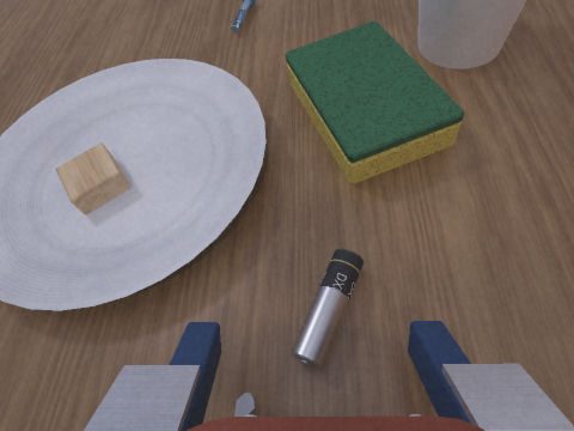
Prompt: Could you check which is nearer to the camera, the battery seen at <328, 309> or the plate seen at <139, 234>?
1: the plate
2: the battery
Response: 2

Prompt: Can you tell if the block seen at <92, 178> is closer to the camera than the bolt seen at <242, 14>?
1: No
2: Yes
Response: 2

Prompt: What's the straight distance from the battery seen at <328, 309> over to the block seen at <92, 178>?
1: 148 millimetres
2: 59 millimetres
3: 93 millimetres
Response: 1

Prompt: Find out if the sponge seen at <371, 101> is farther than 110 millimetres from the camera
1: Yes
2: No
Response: 1

